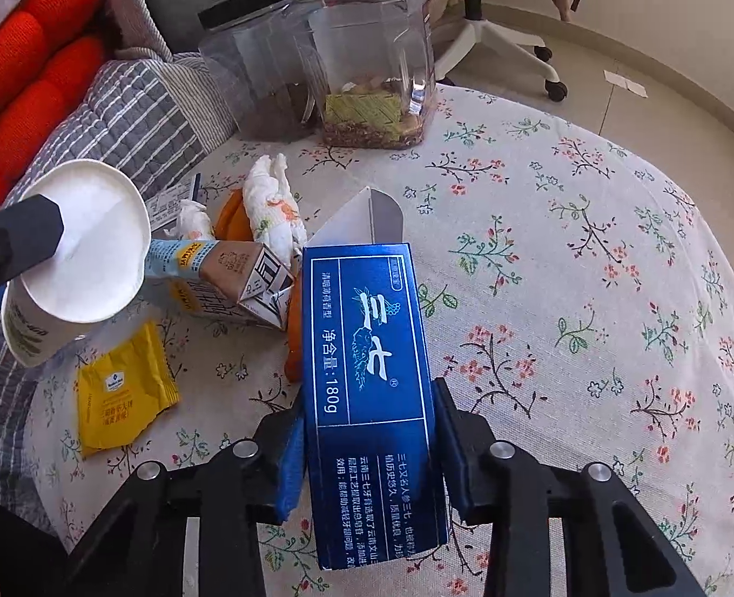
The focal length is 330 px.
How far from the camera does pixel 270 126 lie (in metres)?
0.28

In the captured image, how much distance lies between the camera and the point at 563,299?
6.62 inches

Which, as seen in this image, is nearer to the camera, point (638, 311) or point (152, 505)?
point (152, 505)

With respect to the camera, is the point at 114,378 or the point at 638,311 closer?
the point at 638,311

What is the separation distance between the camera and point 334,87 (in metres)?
0.23

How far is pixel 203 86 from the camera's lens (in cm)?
25.7

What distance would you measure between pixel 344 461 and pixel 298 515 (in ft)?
0.29

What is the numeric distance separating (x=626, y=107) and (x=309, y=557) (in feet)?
3.93

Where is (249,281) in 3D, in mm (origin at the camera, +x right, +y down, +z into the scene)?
(-56, -8, 152)

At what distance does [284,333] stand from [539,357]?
5.68 inches

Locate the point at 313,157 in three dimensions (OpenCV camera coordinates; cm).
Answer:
(-4.6, -12.0, 26.5)

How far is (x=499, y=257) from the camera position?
188 mm

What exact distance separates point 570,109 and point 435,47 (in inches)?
17.55

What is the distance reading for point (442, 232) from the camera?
0.668 feet

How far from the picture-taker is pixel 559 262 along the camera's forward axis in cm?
17.9

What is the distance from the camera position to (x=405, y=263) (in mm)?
123

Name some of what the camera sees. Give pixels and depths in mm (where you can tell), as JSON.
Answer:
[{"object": "dark blue carton", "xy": [370, 362], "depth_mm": 105}, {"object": "yellow sachet", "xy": [123, 390], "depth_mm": 185}, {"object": "small drink carton", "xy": [226, 282], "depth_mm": 150}, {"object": "office chair", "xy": [490, 27]}]

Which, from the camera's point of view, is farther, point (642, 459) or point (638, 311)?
point (638, 311)
